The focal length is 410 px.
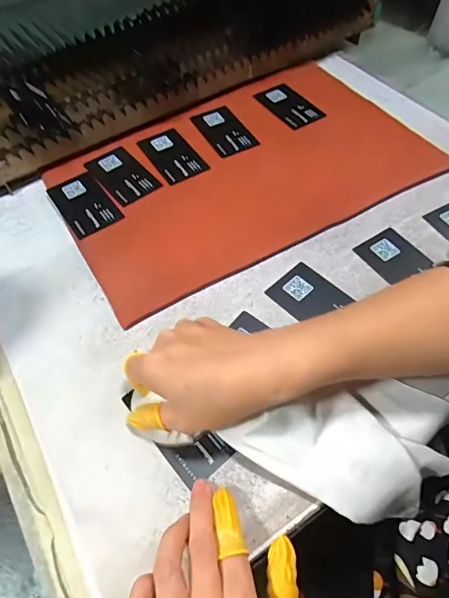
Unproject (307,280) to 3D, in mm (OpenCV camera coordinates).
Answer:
(74, -16, 370)

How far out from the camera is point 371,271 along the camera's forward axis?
375 millimetres

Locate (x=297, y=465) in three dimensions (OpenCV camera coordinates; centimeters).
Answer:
(4.7, 10.8, 26.8)

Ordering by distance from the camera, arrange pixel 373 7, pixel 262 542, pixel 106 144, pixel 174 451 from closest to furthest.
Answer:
1. pixel 262 542
2. pixel 174 451
3. pixel 106 144
4. pixel 373 7

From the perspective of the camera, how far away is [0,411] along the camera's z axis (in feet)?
1.030

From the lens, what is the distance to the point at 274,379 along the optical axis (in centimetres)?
24.7

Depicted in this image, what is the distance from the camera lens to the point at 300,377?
9.72 inches

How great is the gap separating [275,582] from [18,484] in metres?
0.181

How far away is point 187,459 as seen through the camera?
0.950ft

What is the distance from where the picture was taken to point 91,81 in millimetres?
525

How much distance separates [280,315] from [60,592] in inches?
9.61

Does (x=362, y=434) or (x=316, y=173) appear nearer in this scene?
(x=362, y=434)

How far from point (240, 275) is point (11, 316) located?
0.207m

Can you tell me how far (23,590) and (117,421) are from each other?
11.2 centimetres

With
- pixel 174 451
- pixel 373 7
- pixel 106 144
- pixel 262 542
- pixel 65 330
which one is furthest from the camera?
pixel 373 7

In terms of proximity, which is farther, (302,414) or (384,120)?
(384,120)

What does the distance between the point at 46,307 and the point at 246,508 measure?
238 mm

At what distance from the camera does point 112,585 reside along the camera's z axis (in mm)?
250

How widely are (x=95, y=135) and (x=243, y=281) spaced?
245 mm

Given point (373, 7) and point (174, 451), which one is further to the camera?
point (373, 7)

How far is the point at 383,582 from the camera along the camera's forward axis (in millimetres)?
354

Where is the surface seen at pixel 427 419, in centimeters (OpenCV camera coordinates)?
(14.6, 8.7, 29.7)

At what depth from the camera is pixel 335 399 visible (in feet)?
0.970
